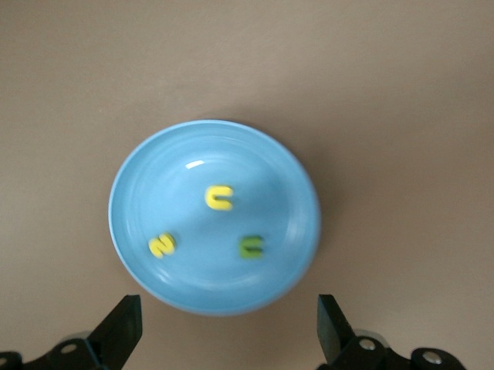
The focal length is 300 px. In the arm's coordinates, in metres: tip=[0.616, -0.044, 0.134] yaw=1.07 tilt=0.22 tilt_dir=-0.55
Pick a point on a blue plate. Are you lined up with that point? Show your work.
Blue plate: at (231, 293)
Spot straight below the gripper: (240, 209)
Error right in the image ≈ -0.010 m
Error up in the image ≈ -0.090 m
Image right, in the arm's axes = (cos(yaw), sin(yaw)) = (cos(1.07), sin(1.07)) = (0.480, 0.877)
Image up, in the arm's axes = (-sin(yaw), cos(yaw)) = (-0.877, 0.480)
Move = error right × image right + error up × image up = -0.010 × (0.480, 0.877) + (-0.090) × (-0.877, 0.480) = (0.074, -0.052) m
New position = tip + move = (0.616, -0.044) + (0.074, -0.052) = (0.690, -0.096) m
Length of the move = √(0.074² + (-0.052)²) = 0.090 m
Lined up (within 0.02 m)? 0.090 ≥ 0.02, so no
